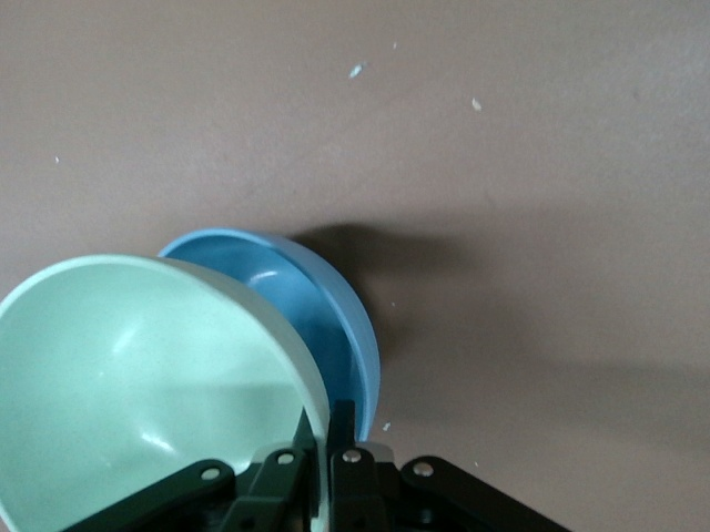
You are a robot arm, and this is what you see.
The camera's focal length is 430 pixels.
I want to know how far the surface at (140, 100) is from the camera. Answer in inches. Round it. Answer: 10 in
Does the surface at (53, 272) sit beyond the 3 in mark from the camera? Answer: yes
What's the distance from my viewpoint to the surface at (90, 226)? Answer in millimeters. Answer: 292 mm
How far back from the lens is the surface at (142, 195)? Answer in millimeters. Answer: 266 mm
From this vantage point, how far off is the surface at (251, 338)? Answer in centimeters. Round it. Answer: 18 cm
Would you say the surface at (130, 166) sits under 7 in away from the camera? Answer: no
